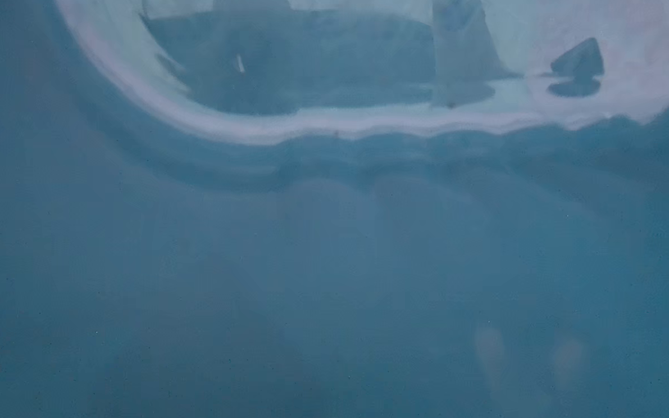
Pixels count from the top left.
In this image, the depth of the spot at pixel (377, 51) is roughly 0.074 m.
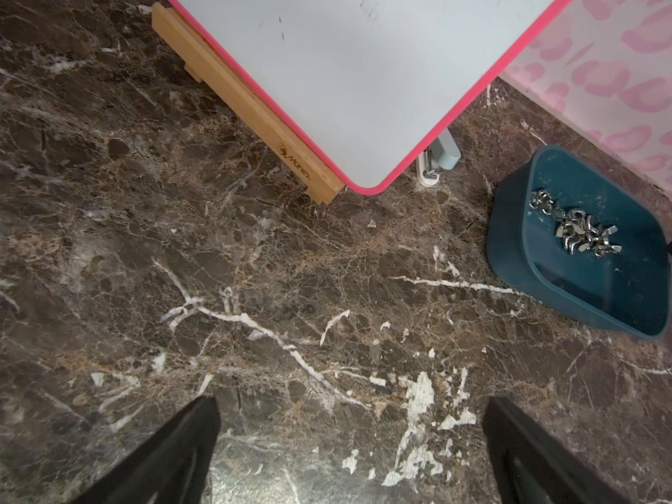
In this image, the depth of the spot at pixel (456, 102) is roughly 0.176 m.
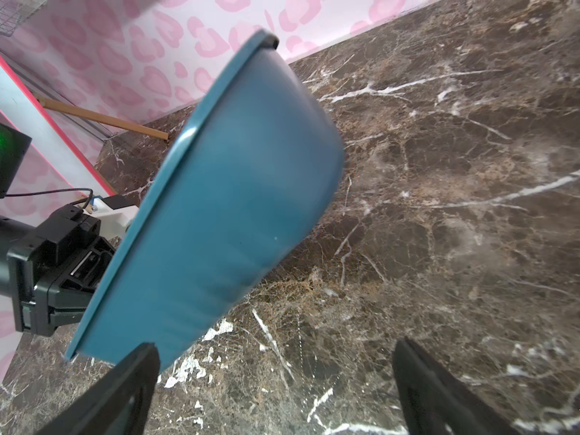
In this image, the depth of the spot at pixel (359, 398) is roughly 0.230 m.
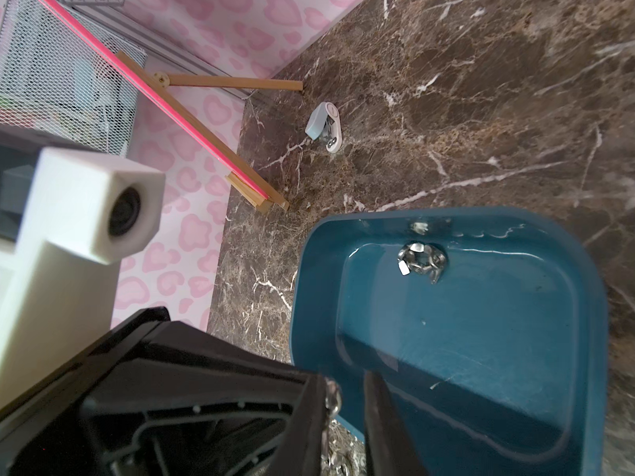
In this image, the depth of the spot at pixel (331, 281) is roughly 0.316 m.
